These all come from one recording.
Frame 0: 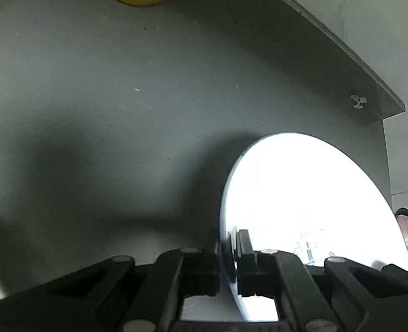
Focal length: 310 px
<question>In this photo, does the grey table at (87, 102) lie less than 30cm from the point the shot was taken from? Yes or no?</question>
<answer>Yes</answer>
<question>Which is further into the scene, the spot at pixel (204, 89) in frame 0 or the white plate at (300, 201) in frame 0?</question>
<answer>My answer is the spot at pixel (204, 89) in frame 0.</answer>
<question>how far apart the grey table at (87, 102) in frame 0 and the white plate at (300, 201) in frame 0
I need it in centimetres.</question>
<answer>They're about 15.8cm apart.</answer>
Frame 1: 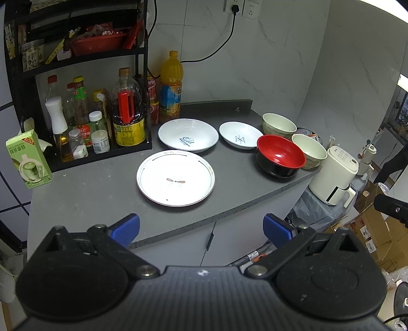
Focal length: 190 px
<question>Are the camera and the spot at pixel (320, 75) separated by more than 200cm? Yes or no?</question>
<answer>No</answer>
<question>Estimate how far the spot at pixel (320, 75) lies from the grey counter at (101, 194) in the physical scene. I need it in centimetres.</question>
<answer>Approximately 135.2cm.</answer>
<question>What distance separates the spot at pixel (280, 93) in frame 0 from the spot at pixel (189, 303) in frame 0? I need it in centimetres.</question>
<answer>approx 22.6cm</answer>
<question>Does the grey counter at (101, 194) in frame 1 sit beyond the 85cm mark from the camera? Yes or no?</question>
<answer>No</answer>
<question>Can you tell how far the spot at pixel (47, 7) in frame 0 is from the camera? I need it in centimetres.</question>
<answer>Roughly 19.4cm.</answer>
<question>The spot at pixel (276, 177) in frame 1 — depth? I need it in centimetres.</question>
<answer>Close to 56.5cm.</answer>
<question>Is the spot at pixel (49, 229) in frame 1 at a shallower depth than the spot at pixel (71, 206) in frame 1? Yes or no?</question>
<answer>Yes</answer>
